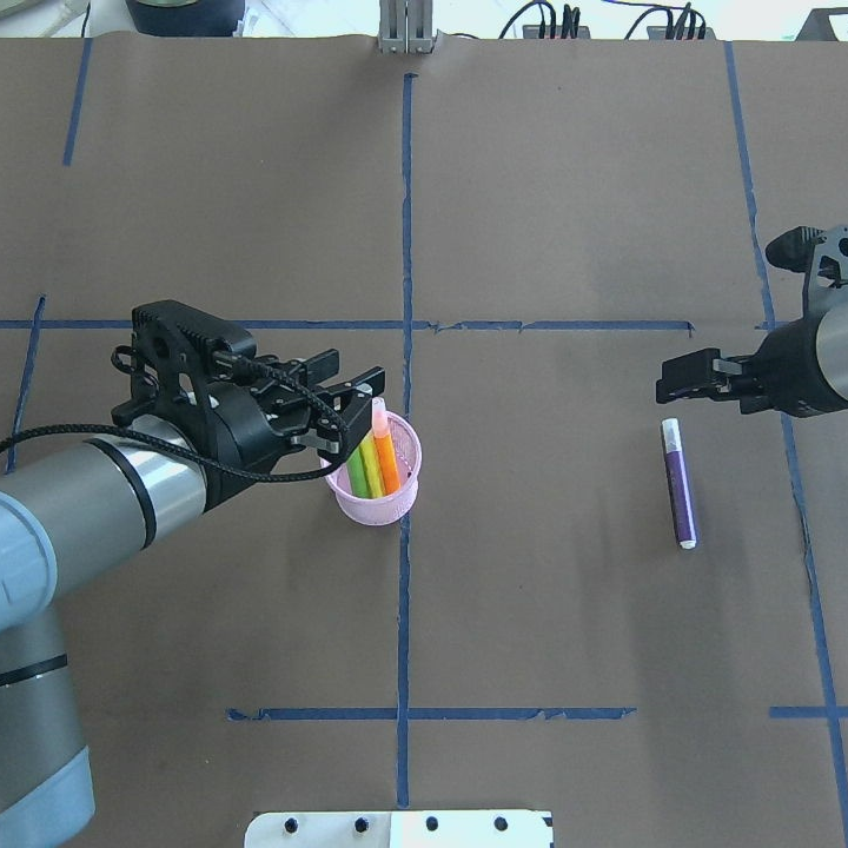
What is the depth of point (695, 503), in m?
0.82
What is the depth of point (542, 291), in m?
0.91
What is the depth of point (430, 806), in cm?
72.1
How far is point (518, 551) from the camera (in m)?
0.81
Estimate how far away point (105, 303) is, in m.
0.90
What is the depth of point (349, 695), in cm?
76.1
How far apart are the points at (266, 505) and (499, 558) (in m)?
0.24
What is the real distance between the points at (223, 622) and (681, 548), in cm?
45.2
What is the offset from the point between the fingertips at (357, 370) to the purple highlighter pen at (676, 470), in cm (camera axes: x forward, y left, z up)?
17.3, -30.8, -9.0
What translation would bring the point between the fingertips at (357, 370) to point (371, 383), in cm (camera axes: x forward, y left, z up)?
-3.1, -1.3, -1.2
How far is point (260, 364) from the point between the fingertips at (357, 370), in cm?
7.7
